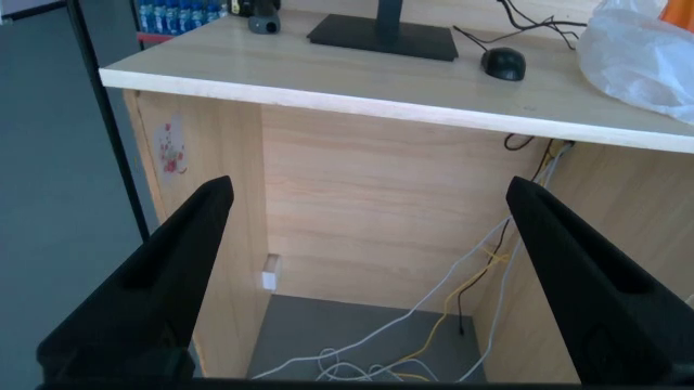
Point x=239, y=142 or point x=641, y=88: which one is nearer the camera?
point x=641, y=88
Point x=476, y=258 or point x=31, y=295: which one is nearer the camera?
point x=476, y=258
Point x=504, y=339 or point x=326, y=118: which one is nearer the camera?
point x=326, y=118
Tell me how far into the scene point x=663, y=137 sits, measured from the camera. Answer in cm.
about 33.4 cm
Give the 3D distance separating point x=326, y=118 and point x=476, y=258. Answer in cm.
about 60.1 cm
